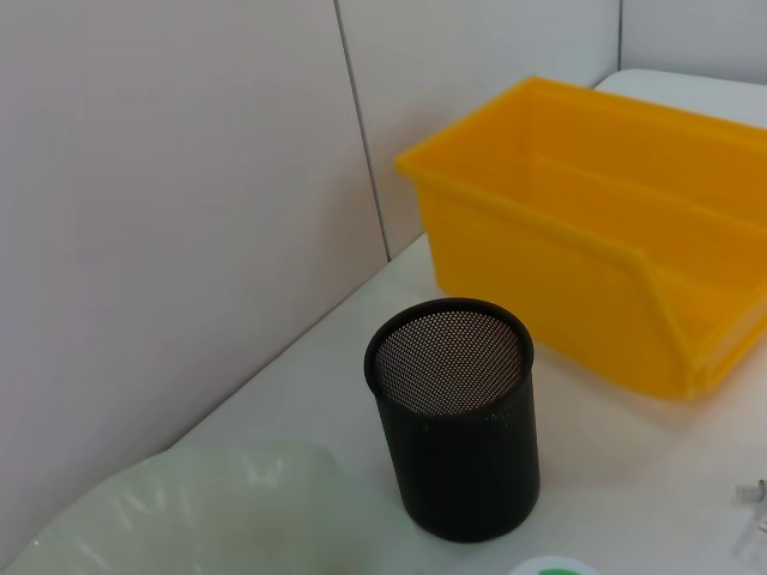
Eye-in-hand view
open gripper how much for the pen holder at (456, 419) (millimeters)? ~74 mm
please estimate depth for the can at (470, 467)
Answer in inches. ~13.7 in
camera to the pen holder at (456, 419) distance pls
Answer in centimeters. ~32.6 cm
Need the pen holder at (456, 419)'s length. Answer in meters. ~0.127 m
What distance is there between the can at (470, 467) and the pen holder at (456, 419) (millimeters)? ~36 mm
